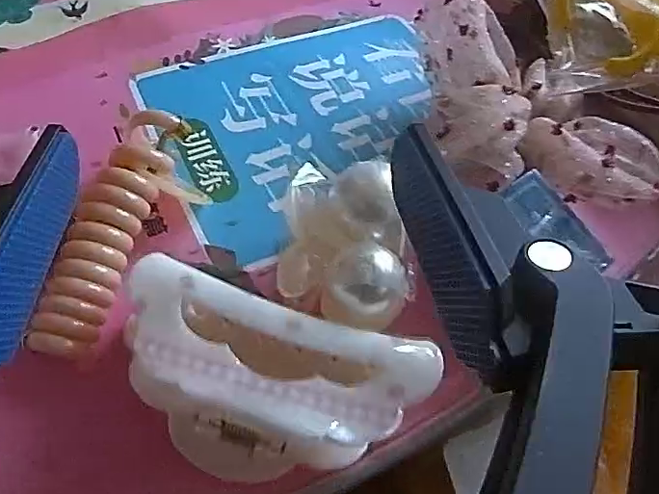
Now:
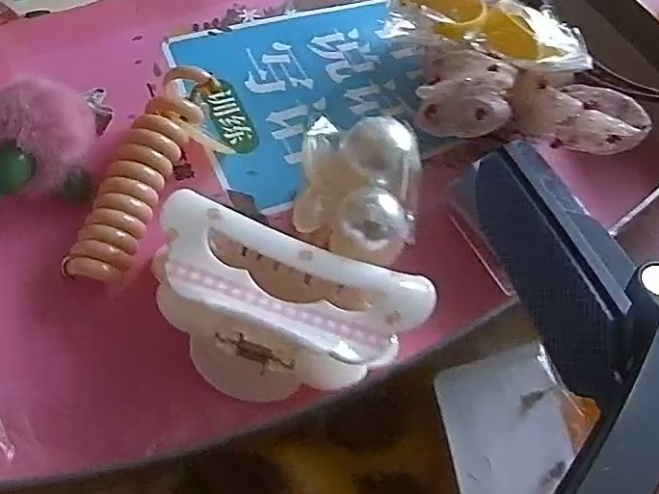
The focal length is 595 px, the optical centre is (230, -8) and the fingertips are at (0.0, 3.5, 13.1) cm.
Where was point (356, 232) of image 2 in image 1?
[350, 296]
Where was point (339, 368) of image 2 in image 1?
[335, 449]
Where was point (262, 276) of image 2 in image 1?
[245, 351]
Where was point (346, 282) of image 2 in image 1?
[340, 353]
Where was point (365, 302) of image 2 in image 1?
[363, 375]
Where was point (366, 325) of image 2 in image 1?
[365, 401]
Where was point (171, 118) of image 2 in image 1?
[137, 171]
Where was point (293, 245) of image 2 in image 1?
[279, 313]
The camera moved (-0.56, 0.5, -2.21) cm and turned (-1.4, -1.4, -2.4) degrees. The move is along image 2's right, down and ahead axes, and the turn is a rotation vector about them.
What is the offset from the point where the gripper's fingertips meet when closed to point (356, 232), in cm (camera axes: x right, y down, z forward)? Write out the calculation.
In image 1: (350, 296)
Lens distortion: too large to triangulate
Depth ~ 14.7 cm
Right of the camera ~ 3.4 cm
Down from the camera ~ 6.4 cm
Offset = (right, down, depth) - fingertips = (3.4, 6.4, 14.7) - (0.0, 3.5, 13.1) = (3.4, 2.9, 1.6) cm
Would closing now pinch that exact spot? no
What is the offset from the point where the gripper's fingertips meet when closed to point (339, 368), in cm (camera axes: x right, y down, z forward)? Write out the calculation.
In image 1: (335, 449)
Lens distortion: too large to triangulate
Depth ~ 11.8 cm
Right of the camera ~ 2.6 cm
Down from the camera ~ 8.9 cm
Offset = (right, down, depth) - fingertips = (2.6, 8.9, 11.8) - (0.0, 3.5, 13.1) = (2.6, 5.4, -1.3) cm
Would closing now pinch that exact spot? no
